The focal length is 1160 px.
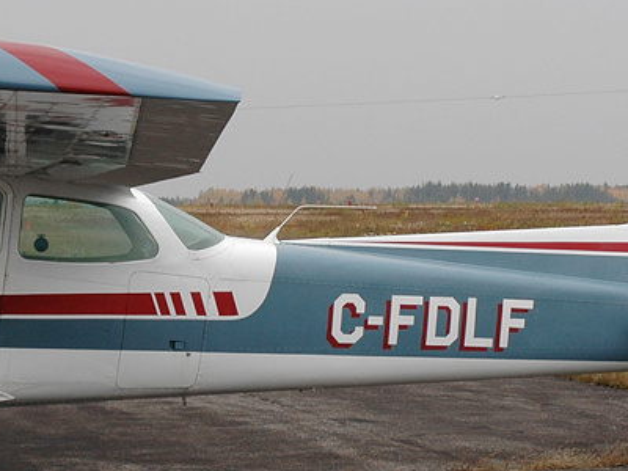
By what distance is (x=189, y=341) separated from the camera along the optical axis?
714cm

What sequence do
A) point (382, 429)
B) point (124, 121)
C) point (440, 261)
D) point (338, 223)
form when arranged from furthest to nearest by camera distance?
1. point (338, 223)
2. point (382, 429)
3. point (440, 261)
4. point (124, 121)

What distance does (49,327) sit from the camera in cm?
679

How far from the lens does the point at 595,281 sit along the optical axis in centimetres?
830

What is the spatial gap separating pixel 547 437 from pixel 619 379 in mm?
5000

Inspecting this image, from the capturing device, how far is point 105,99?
5.03 m

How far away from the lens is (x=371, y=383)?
300 inches

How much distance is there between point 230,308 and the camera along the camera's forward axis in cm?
723

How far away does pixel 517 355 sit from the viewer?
7.87 metres

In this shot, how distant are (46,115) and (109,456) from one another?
3971 mm

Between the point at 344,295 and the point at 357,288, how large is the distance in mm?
102

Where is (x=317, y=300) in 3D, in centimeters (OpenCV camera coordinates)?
(2, 42, 744)

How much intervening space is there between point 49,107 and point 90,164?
124cm

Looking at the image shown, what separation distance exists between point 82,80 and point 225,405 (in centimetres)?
725

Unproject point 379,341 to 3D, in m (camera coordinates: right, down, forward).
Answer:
(0.41, 0.68, 7.55)

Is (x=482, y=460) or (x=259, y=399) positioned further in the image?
(x=259, y=399)

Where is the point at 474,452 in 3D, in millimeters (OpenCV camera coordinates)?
(1285, 1752, 9451)

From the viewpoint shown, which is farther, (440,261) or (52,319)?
(440,261)

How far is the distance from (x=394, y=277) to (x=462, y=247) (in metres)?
0.72

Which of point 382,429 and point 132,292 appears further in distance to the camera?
point 382,429

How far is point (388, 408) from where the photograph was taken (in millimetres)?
11793

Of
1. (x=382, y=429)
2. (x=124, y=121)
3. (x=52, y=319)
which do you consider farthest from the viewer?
(x=382, y=429)

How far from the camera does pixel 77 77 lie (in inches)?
191
